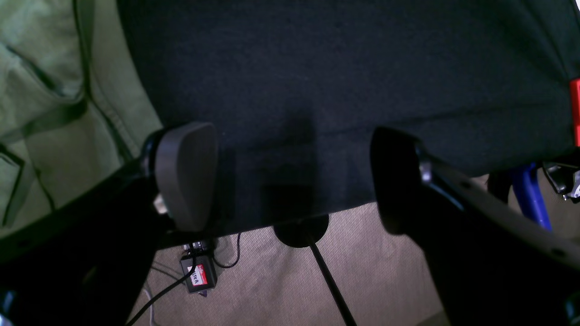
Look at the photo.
If I drew a straight line from the spot at pixel (574, 128) to the spot at pixel (13, 146), how long would it be? (in cm) Reply in plain English.
Answer:
Close to 41.2 centimetres.
The spot at pixel (325, 220) nearer to the lens than the shirt at (45, 90)? (Use "NOT_FOUND" if it's out of view.)
Answer:
no
Can you tell how far the spot at pixel (237, 39) is from the camera? (in cm) Reply in plain English.
Answer:
About 16.1 centimetres.
